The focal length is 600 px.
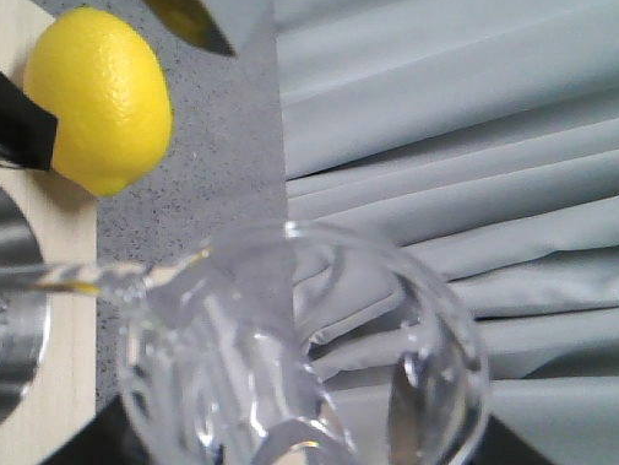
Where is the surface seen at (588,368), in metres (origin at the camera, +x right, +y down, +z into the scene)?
(0.240, 0.117, 0.526)

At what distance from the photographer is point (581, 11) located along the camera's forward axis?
600 mm

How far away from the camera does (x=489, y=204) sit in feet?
1.881

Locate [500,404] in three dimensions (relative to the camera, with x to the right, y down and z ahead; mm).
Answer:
(165, 149, 526)

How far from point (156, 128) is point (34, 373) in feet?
0.614

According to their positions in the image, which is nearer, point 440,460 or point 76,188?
point 440,460

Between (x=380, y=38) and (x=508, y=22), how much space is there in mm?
138

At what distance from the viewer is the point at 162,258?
1.337ft

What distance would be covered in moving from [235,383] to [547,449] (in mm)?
500

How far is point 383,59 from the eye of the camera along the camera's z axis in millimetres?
685

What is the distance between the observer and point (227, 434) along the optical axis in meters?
0.107

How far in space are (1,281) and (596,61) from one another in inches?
23.66

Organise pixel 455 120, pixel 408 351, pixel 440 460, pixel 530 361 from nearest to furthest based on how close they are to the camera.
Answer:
pixel 440 460, pixel 408 351, pixel 530 361, pixel 455 120

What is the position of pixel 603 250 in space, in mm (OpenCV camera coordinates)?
(260, 16, 541)

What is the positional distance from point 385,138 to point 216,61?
0.653ft

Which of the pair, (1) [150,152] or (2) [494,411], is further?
(2) [494,411]

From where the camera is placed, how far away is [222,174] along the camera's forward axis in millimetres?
521

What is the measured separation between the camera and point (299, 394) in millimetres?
114

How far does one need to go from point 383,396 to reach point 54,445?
216 millimetres

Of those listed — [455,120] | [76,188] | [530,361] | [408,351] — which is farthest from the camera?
[455,120]

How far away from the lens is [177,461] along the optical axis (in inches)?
3.26

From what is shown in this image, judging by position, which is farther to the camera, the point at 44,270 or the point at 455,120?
the point at 455,120

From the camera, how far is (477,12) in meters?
0.671
